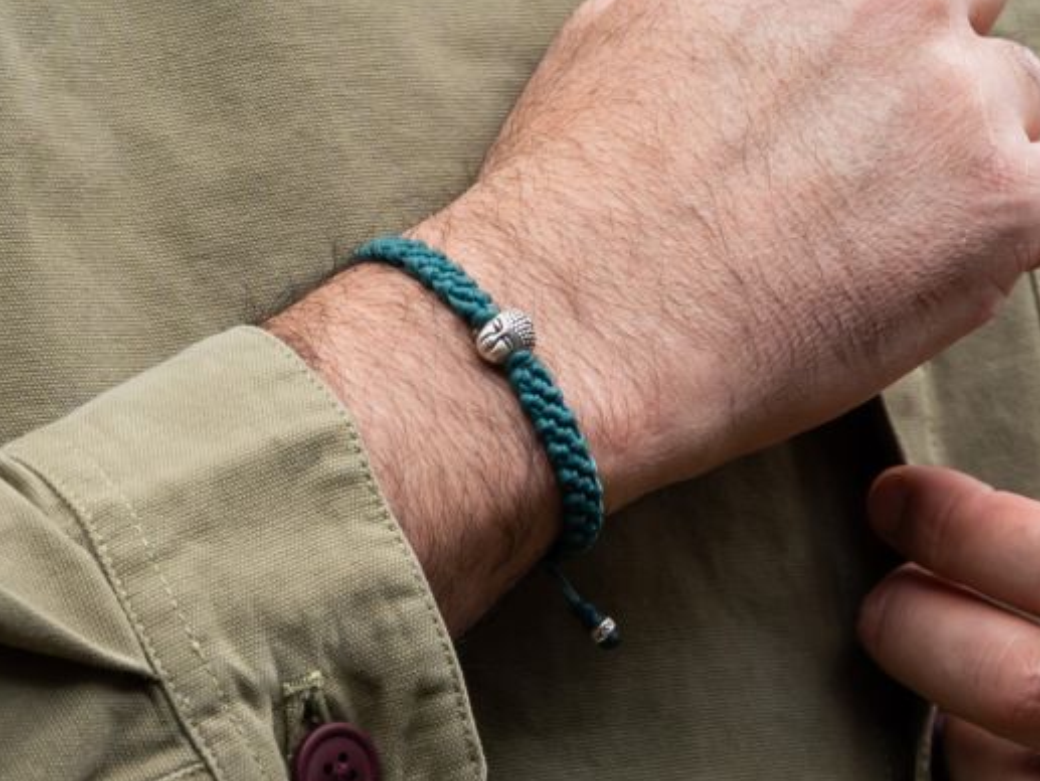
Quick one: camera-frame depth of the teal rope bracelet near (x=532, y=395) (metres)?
I'd estimate 0.557 metres.
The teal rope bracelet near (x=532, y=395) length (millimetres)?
It measures roughly 78 millimetres.
